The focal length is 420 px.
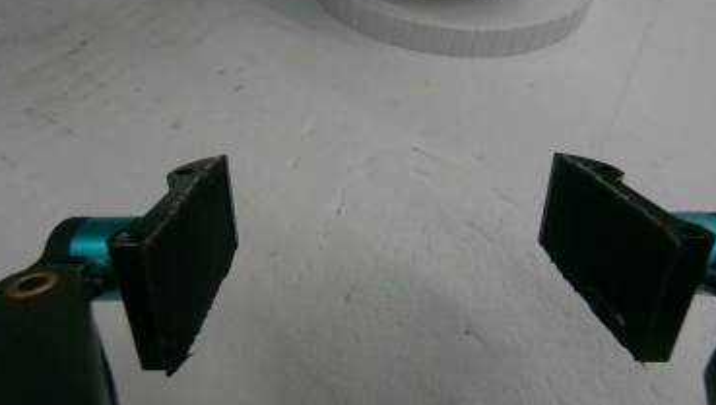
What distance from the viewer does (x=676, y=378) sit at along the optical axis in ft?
0.39

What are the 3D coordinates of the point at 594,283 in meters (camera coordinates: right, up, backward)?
(0.051, -0.018, -0.091)

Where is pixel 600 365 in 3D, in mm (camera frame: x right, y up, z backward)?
(70, -47, -122)

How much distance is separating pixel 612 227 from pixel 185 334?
0.287 ft

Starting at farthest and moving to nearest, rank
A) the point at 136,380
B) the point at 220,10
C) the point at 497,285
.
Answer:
1. the point at 220,10
2. the point at 497,285
3. the point at 136,380

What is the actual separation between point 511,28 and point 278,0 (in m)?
0.12

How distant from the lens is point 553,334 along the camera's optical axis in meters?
0.13

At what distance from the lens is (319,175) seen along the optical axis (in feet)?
0.52

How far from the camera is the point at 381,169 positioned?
16.2cm

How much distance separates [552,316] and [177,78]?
0.18 m

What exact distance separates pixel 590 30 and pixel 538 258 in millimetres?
158

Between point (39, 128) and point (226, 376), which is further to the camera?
point (39, 128)

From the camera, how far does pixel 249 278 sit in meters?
0.13

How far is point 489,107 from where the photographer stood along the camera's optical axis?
0.19m

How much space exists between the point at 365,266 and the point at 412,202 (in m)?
0.03

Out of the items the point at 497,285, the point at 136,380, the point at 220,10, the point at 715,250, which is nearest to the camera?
the point at 715,250

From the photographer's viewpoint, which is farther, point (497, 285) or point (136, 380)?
point (497, 285)

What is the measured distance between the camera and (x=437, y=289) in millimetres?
134

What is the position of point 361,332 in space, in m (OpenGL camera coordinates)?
(0.001, -0.038, -0.125)

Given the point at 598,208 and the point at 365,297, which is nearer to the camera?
the point at 598,208

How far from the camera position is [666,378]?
4.73 inches

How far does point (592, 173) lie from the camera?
0.09m

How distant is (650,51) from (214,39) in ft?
0.74
